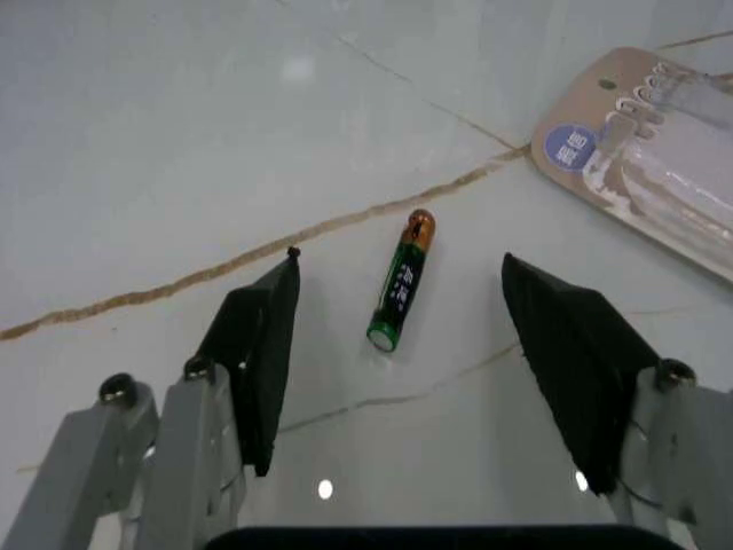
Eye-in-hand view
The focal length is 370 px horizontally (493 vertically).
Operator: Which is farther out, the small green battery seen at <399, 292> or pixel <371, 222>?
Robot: pixel <371, 222>
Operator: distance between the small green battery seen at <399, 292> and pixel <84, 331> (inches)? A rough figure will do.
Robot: 4
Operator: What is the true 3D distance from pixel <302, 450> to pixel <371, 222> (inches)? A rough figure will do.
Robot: 3
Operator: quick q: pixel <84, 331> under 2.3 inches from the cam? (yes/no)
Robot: No
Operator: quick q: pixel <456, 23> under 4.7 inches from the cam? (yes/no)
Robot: No
